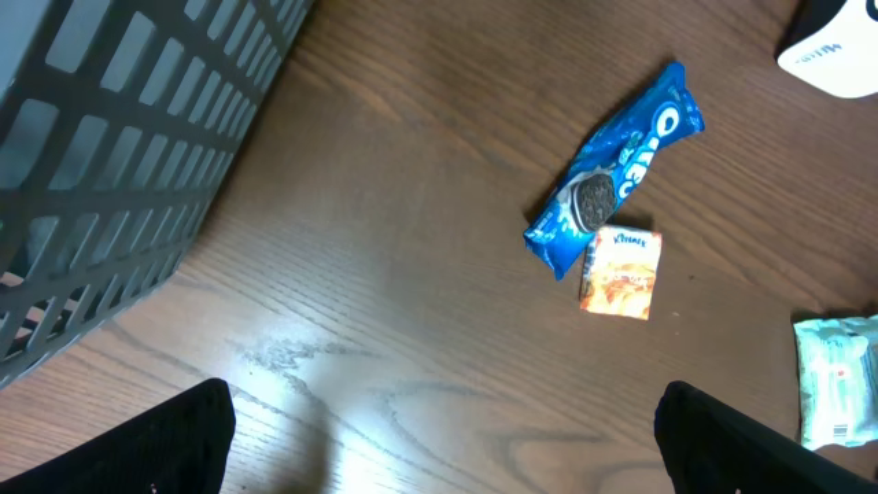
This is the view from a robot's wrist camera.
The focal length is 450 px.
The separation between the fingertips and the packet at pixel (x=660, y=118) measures 32.3 cm.
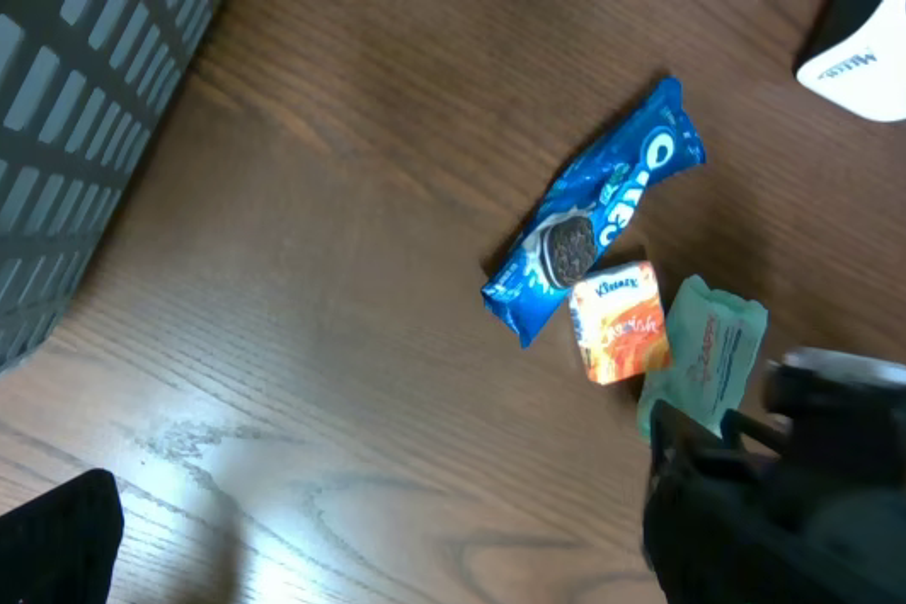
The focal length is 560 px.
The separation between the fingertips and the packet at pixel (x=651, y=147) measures 32.3 cm.
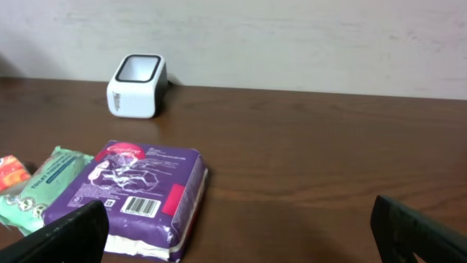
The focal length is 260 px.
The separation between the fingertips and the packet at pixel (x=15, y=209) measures 27.0 cm.
